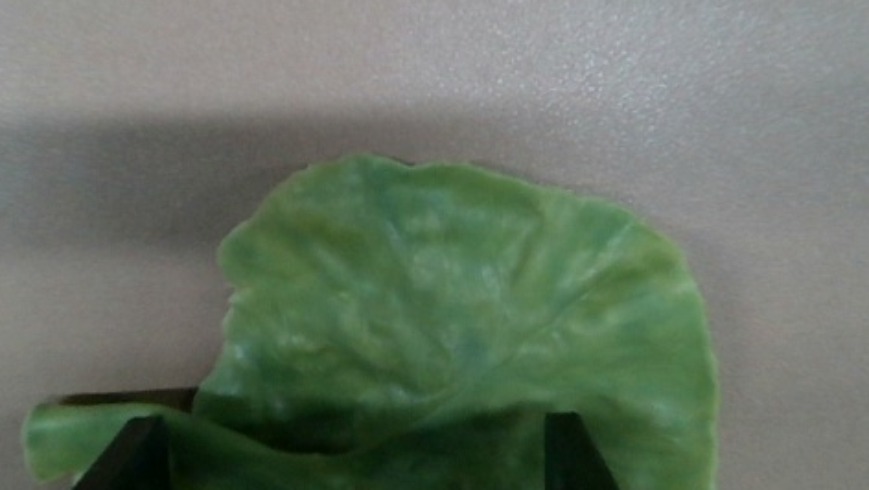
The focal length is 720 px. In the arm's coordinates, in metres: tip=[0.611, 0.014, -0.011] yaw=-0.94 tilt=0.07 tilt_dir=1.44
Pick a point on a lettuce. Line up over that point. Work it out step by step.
Lettuce: at (446, 384)
Spot straight below the gripper: (357, 431)
Gap right in the image: about 0.020 m
Gap up in the image: about 0.019 m
Image right, in the arm's axes = (cos(yaw), sin(yaw)) = (cos(-0.94), sin(-0.94)) = (0.590, -0.808)
Image up, in the arm's axes = (-sin(yaw), cos(yaw)) = (0.808, 0.590)
Move = gap right * image right + gap up * image up = 0.020 * (0.590, -0.808) + 0.019 * (0.808, 0.590) = (0.027, -0.005) m
New position = tip + move = (0.611, 0.014) + (0.027, -0.005) = (0.638, 0.009) m
Length of the move = sqrt(0.027^2 + (-0.005)^2) = 0.027 m
Lined up before the move (within 0.02 m)? 0.027 >= 0.02, so no
